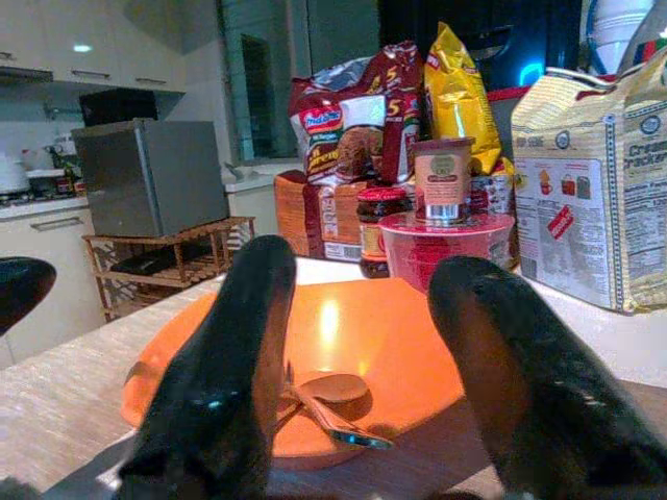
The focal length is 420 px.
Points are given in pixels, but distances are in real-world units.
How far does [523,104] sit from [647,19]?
0.128m

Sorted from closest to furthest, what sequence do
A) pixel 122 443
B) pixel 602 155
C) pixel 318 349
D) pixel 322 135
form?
1. pixel 122 443
2. pixel 318 349
3. pixel 602 155
4. pixel 322 135

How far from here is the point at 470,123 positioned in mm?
494

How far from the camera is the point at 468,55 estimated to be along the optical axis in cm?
50.5

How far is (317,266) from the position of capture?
0.596m

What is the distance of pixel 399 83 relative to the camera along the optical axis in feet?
1.672

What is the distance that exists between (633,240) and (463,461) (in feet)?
0.878

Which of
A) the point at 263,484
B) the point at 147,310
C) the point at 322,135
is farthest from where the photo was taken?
the point at 322,135

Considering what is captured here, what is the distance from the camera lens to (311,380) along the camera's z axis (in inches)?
10.90

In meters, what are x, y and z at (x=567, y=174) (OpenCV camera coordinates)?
(0.215, -0.064, 0.380)

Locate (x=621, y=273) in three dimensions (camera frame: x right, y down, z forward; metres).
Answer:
(0.253, 0.025, 0.363)

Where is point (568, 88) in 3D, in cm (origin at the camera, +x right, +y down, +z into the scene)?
(24.3, -16.1, 42.7)

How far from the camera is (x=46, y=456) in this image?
0.245 metres

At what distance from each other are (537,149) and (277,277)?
403 mm

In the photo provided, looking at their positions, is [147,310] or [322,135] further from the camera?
[322,135]

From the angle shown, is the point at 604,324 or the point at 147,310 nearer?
the point at 604,324

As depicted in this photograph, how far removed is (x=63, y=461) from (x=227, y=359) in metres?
0.251

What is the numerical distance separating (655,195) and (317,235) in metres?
0.395

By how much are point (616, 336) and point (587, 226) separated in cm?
9.8

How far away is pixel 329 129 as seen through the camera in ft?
1.860

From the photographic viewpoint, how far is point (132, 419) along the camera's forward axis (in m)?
0.180

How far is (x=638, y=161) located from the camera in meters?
0.343

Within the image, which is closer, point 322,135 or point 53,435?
point 53,435
